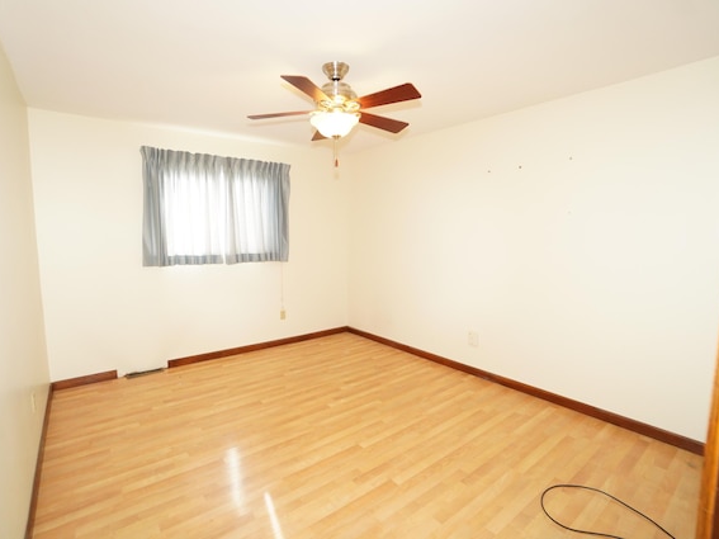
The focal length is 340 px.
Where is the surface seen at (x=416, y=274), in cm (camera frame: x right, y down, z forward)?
(64, 6, 393)

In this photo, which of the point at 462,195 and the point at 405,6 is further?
the point at 462,195

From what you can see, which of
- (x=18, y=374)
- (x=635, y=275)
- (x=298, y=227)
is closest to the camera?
(x=18, y=374)

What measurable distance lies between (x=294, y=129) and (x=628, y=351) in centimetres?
341

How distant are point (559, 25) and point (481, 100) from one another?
3.26ft

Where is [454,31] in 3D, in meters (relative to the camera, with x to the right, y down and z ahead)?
(0.49, -1.24, 1.80)

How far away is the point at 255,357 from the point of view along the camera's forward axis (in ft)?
12.6

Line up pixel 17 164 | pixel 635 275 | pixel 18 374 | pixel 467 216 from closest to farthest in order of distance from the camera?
pixel 18 374 < pixel 17 164 < pixel 635 275 < pixel 467 216

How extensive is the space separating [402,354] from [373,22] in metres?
3.22

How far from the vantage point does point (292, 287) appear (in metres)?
4.30

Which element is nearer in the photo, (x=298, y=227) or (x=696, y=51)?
(x=696, y=51)

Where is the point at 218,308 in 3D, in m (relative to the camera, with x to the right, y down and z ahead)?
(-1.59, 0.44, 3.72)

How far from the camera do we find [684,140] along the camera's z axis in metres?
2.24

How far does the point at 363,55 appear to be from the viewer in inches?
78.8

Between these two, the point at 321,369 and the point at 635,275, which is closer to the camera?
the point at 635,275

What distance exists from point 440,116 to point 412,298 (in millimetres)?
1937

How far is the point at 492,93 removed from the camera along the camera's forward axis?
262 centimetres

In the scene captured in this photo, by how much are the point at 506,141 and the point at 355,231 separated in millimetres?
2193

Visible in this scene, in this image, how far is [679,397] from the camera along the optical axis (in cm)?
234

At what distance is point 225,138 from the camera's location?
3626 millimetres

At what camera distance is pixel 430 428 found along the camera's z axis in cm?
247

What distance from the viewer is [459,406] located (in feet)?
9.18

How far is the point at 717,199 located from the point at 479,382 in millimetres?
2095
